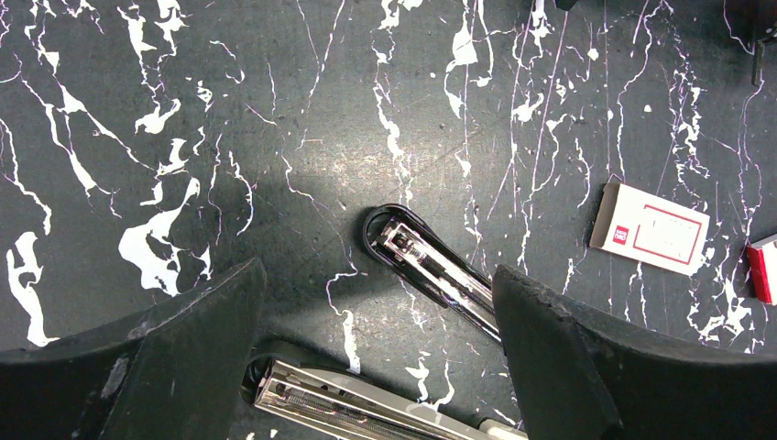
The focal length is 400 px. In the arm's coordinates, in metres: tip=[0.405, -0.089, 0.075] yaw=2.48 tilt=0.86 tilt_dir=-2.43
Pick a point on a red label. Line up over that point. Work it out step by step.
Red label: at (621, 233)
Where the gripper would land: (352, 253)
Gap right in the picture ≈ 0.153 m
Gap up in the picture ≈ 0.010 m
Picture right, in the arm's axes = (cos(yaw), sin(yaw)) = (cos(2.48), sin(2.48)) = (-0.789, 0.614)
Picture up, in the arm's axes = (-sin(yaw), cos(yaw)) = (-0.614, -0.789)
Move = gap right × picture right + gap up × picture up = 0.153 × (-0.789, 0.614) + 0.010 × (-0.614, -0.789) = (-0.127, 0.086) m
Target = tip + move = (0.405, -0.089) + (-0.127, 0.086) = (0.278, -0.003) m
Distance to move = √((-0.127)² + 0.086²) = 0.153 m
Lined up before the move (within 0.02 m)? 0.153 ≥ 0.02, so no
